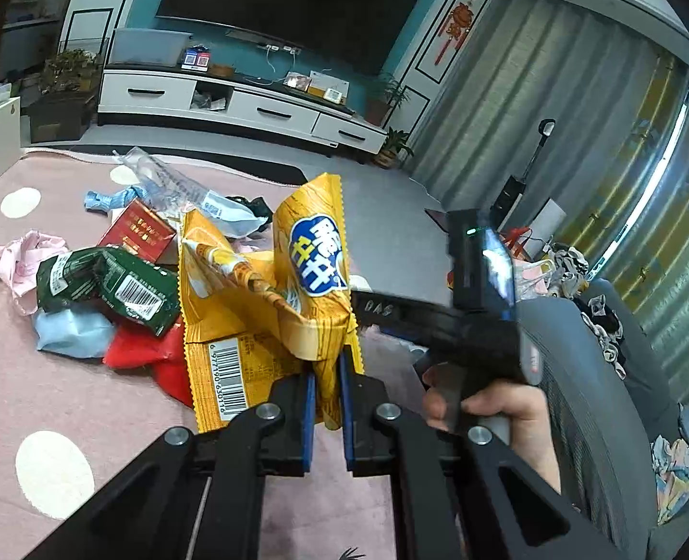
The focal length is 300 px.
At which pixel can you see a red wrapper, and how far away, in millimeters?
[151,357], 175 millimeters

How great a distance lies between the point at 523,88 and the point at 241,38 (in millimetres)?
2077

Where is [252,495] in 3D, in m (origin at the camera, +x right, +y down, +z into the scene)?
(-0.018, 0.044, 0.046)

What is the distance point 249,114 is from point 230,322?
1.89 meters

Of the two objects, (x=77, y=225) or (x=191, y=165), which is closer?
(x=77, y=225)

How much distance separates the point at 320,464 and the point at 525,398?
0.16 metres

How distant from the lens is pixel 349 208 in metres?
1.56

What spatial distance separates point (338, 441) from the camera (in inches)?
9.08

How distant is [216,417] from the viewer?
0.12 meters

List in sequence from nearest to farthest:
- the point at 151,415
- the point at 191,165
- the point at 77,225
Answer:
the point at 151,415, the point at 77,225, the point at 191,165

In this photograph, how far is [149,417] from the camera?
17.0 cm

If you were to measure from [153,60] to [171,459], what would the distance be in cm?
201.8

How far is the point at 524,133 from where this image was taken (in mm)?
1709

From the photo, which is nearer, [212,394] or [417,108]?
[212,394]

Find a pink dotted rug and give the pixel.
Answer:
(50, 395)

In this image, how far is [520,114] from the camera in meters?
1.70

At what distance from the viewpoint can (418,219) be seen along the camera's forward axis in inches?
76.06

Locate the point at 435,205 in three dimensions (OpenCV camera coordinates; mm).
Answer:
(769, -631, 2365)

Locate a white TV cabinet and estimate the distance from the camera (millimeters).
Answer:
[242, 107], 1530 millimeters

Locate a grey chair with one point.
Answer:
(602, 381)

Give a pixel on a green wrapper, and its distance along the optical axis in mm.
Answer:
(107, 285), 149 mm

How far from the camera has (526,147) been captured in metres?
1.71

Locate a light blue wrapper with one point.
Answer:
(71, 333)
